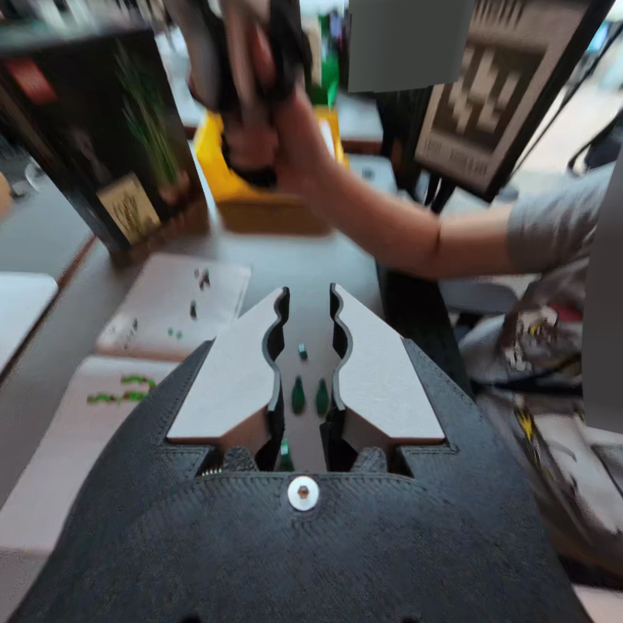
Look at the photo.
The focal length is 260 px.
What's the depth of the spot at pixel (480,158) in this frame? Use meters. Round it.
0.53 m.

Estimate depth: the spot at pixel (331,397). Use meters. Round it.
0.34 m.

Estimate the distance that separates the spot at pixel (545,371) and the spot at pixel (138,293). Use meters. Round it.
0.56 m.

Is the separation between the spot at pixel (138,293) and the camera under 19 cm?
No.

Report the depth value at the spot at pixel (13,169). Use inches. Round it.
66 in.

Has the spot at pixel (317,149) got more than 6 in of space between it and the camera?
Yes.

